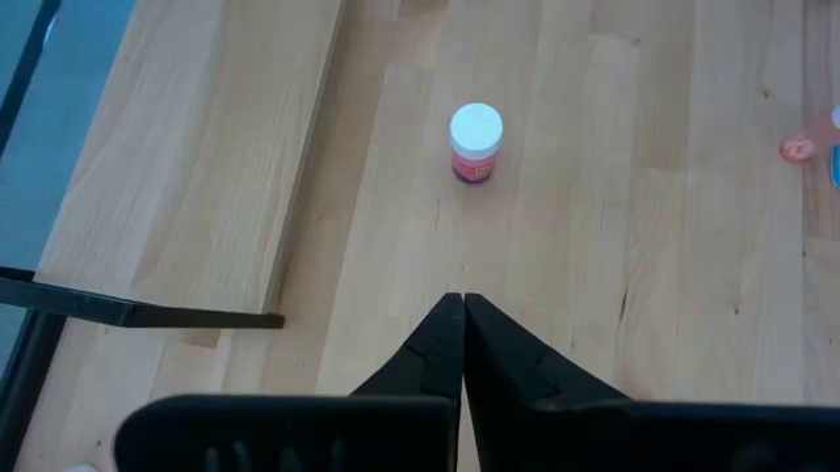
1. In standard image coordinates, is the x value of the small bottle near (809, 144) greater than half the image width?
Yes.
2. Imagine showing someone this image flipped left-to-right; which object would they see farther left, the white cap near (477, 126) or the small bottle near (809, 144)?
The small bottle.
